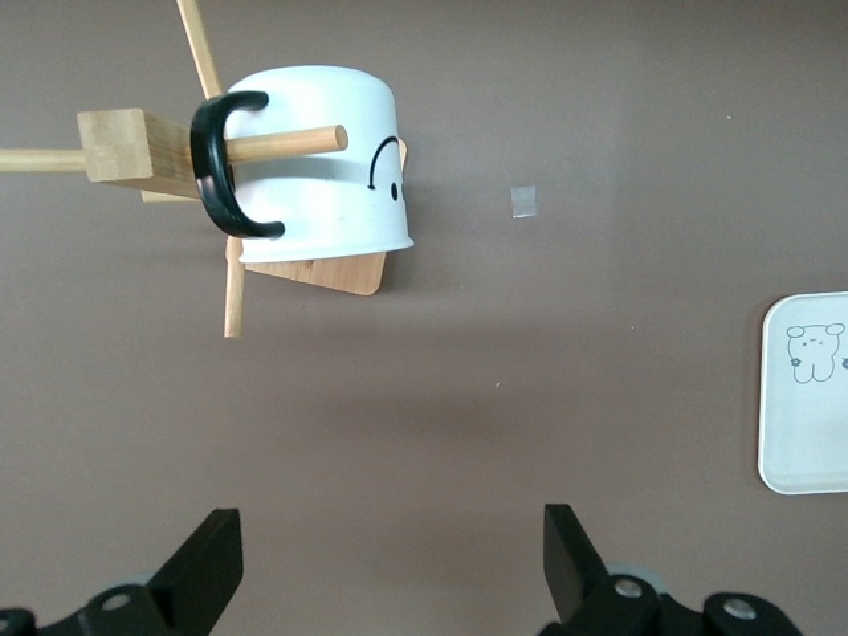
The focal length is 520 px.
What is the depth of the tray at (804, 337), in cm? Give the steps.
True size ≈ 21.9 cm
Opposite edges: (802, 294), (802, 493)
Size in pixels = 493 - 294 = 199 px
Depth = focal length * true size / size in pixels = 520 * 21.9 / 199 = 57.2 cm
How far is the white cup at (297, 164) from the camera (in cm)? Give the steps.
True size ≈ 8.6 cm
Opposite edges: (286, 68), (309, 259)
Size in pixels = sqrt((309 - 286)^2 + (259 - 68)^2) = 192 px
Depth = focal length * true size / size in pixels = 520 * 8.6 / 192 = 23.3 cm
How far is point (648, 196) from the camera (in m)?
0.51
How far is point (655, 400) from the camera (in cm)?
54.8
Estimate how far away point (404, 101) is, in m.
0.50
